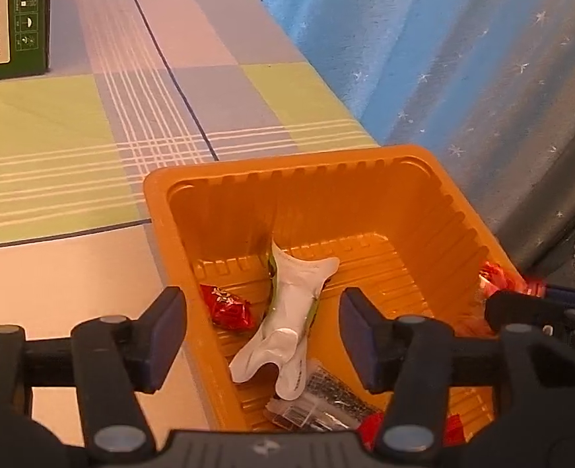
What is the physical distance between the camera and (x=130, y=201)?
335mm

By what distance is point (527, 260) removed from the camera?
51.76 inches

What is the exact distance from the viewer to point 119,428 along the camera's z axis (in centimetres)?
6.5

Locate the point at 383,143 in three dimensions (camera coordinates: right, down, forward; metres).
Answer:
(0.212, -0.197, 1.061)

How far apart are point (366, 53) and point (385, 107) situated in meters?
0.197

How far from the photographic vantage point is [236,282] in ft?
1.052

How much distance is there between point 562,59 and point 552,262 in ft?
1.940

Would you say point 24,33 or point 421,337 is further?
point 24,33

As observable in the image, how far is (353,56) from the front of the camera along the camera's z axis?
79.7 centimetres

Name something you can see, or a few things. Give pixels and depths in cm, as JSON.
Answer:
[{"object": "small red candy", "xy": [227, 309], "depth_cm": 28.4}, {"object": "orange plastic tray", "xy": [410, 183], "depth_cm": 36.0}, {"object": "white packet", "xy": [288, 322], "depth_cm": 28.1}]

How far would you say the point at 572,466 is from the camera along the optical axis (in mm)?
53

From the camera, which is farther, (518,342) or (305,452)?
(518,342)

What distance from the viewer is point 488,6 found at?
0.781 metres

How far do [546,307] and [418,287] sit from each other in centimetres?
17.7

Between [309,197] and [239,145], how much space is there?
4.03 inches

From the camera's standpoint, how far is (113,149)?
1.179 feet

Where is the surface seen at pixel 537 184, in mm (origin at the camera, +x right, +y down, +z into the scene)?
(572, -99, 1023)

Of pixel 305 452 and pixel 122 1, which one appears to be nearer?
pixel 305 452
